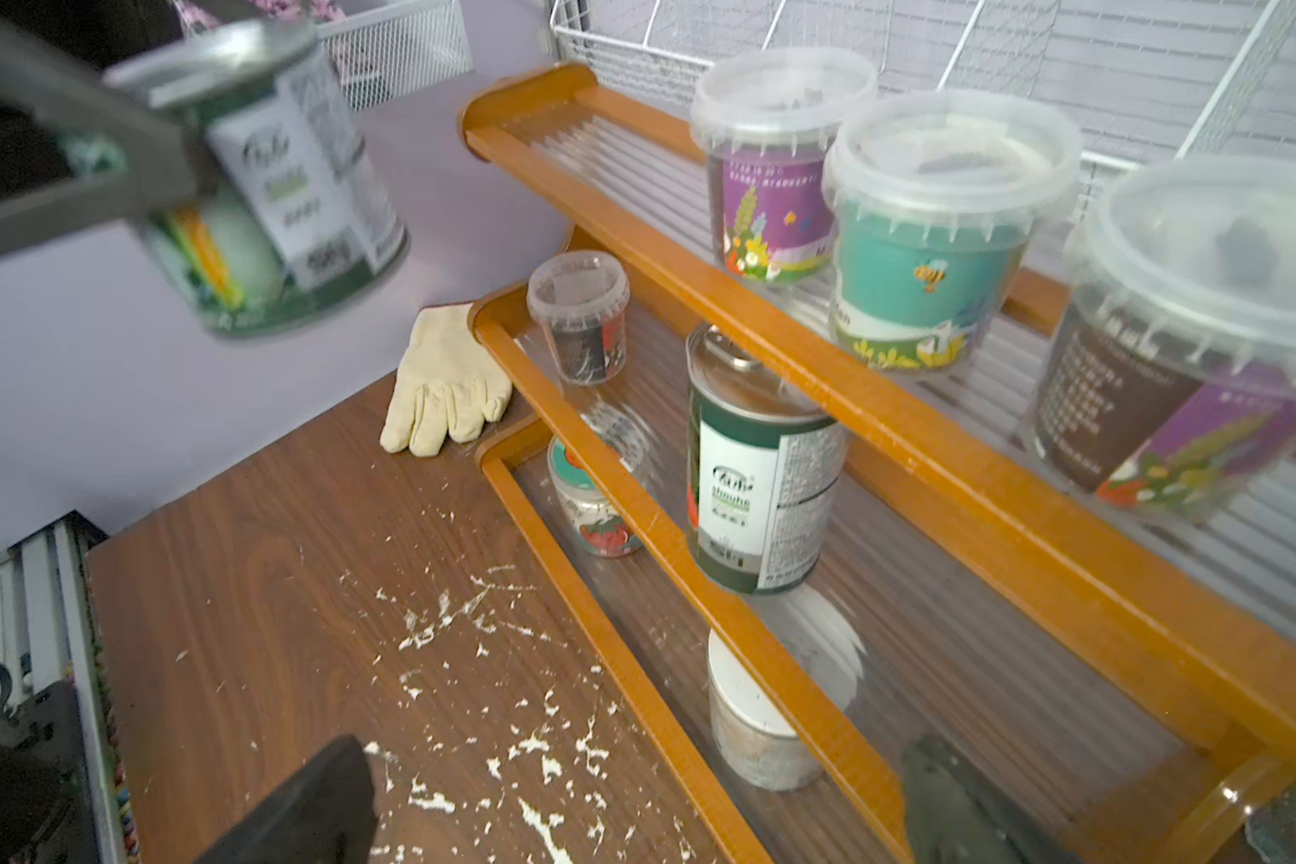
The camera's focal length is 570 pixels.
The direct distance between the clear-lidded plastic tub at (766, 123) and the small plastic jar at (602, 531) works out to 32.2 cm.
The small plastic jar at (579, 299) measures 6.1 cm across.
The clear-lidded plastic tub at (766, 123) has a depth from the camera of 19.4 cm.
